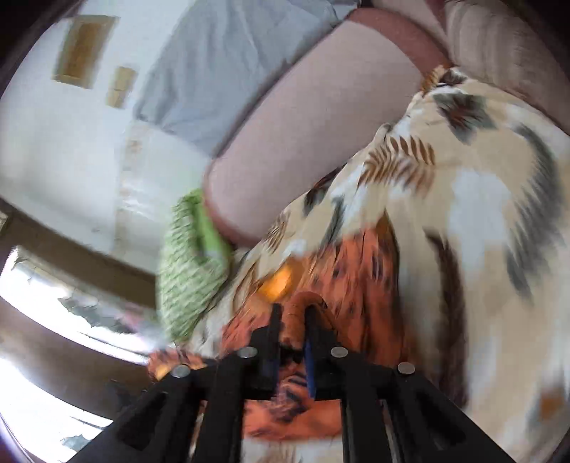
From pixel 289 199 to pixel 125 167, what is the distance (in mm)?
771

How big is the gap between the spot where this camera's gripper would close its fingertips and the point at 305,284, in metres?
0.232

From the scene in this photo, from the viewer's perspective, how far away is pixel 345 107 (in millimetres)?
349

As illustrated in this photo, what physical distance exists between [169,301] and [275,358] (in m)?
0.756

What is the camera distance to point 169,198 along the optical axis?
2.883 ft

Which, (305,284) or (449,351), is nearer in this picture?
(449,351)

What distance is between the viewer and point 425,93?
26.7 centimetres

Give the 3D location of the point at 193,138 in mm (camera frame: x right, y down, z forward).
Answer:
(-281, -330, 543)

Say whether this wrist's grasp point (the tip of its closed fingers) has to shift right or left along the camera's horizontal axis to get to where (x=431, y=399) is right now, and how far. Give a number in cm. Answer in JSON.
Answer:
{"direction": "right", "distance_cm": 4.6}

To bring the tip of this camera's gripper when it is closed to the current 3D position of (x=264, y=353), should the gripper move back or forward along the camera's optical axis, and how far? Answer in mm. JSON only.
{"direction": "back", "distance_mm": 47}

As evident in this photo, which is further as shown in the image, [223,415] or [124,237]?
[124,237]

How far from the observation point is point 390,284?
0.793ft

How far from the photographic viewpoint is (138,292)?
43.24 inches

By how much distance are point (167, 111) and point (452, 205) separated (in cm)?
71.4

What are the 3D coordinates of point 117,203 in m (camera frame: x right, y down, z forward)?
(-0.883, -0.238, 0.851)

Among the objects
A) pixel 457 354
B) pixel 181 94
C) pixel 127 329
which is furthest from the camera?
pixel 127 329

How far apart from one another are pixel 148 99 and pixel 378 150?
2.170 feet

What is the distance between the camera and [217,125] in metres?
0.505

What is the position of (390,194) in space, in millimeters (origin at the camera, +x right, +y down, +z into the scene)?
(145, -79, 281)

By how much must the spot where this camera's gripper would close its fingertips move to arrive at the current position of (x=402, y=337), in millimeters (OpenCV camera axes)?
(124, 60, 76)

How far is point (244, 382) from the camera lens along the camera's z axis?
66 mm

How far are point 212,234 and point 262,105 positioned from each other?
1.350 feet

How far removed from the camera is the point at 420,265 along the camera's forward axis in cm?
21.6

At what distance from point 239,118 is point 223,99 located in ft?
0.231

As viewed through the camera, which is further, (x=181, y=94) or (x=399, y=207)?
(x=181, y=94)

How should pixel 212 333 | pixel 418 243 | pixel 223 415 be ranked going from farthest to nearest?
1. pixel 212 333
2. pixel 418 243
3. pixel 223 415

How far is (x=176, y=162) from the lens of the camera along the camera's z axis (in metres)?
0.731
